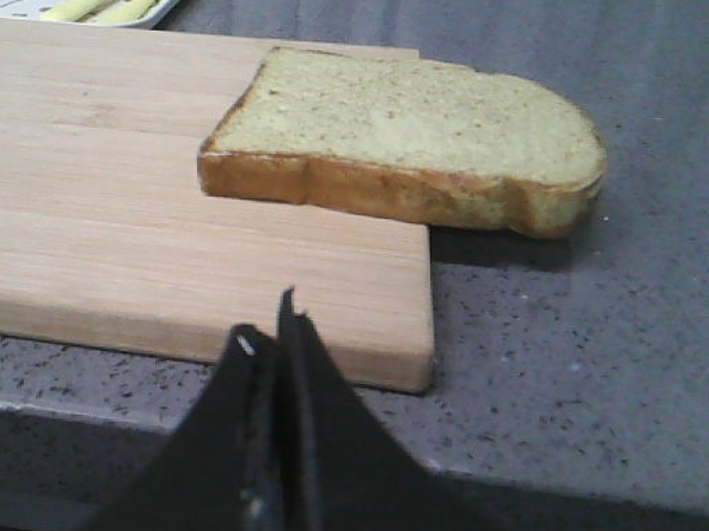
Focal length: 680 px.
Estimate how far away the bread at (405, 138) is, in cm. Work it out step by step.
Real span: about 13.8 cm
Edges: (228, 114), (605, 167)
Span in the image = sqrt((605 - 228)^2 + (167 - 114)^2) = 381 px
Depth = focal length * real span / span in the image = 680 * 13.8 / 381 = 24.6 cm
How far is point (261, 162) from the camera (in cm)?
24.0
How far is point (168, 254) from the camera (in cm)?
22.0
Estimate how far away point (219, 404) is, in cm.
8.6
